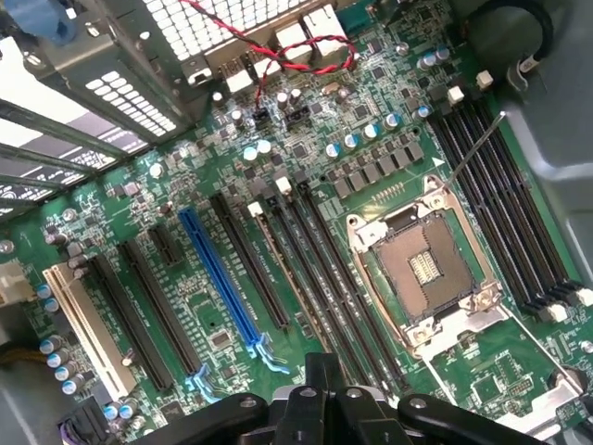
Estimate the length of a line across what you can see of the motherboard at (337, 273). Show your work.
Real size ≈ 32.3 cm
Opposite edges: (76, 397), (534, 181)
Size in pixels = √((534 - 76)² + (397 - 181)²) = 506 px
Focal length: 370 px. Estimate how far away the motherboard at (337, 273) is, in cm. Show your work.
Depth = focal length × real size / size in pixels = 370 × 32.3 / 506 = 23.6 cm
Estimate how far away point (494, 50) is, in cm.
21.9
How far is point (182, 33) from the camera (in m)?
0.164
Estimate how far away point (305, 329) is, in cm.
23.1
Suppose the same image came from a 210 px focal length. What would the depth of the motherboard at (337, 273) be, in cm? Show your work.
Depth = focal length × real size / size in pixels = 210 × 32.3 / 506 = 13.4 cm
